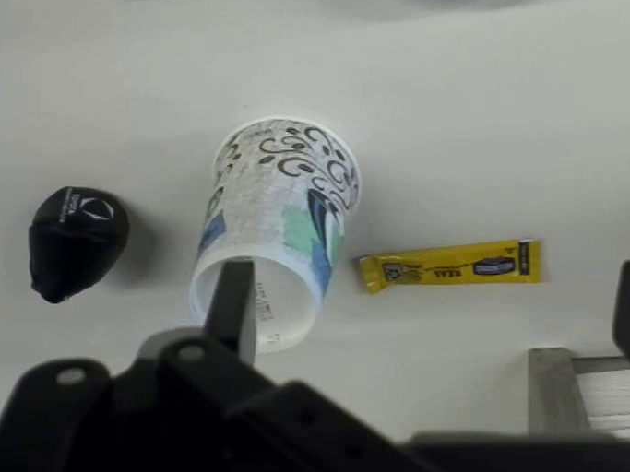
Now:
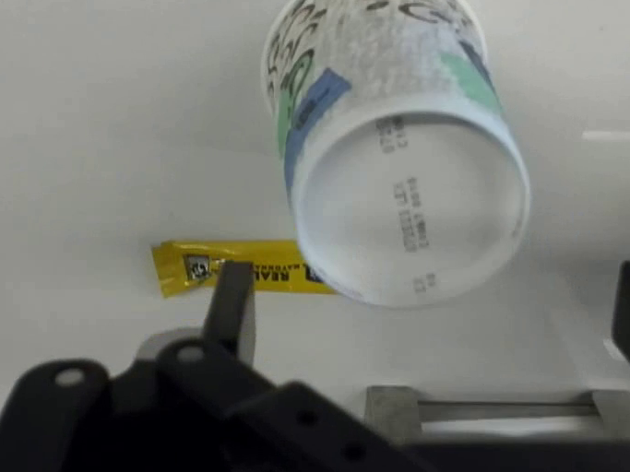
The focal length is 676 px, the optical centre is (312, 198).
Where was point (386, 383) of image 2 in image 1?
[543, 345]
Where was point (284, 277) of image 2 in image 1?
[457, 273]
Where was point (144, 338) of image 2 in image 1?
[355, 324]
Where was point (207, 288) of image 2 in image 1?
[399, 284]
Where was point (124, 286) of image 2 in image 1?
[339, 287]
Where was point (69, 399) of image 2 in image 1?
on the gripper
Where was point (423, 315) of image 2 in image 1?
[568, 291]
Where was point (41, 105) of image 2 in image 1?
hidden
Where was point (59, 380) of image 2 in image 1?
on the gripper
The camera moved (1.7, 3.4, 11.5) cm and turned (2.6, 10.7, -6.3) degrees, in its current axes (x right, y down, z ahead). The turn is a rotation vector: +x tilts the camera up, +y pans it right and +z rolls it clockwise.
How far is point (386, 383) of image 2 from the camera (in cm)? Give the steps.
In image 1: (543, 345)
Lens distortion: small
With the camera's turn undone = (543, 345) rotated by (-2.6, -10.7, 6.3) degrees = (393, 388)
Parallax in x = 393 - 386 = 7 px, too small to triangulate
Depth by eye ≈ 35.3 cm
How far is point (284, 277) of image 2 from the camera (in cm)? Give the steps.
In image 1: (457, 273)
Lens distortion: small
With the camera's turn undone = (457, 273) rotated by (-2.6, -10.7, 6.3) degrees = (319, 311)
Parallax in x = 319 - 284 = 35 px
Pixels from centre = 319 - 312 = 7 px
Depth = (focal length · move right - pixels from centre · move ahead) / parallax = (676 · 1.7 - 7 · 11.5) / 35 = (1149.2 - 80.5) / 35 = 1068.7 / 35 = 30.5 cm
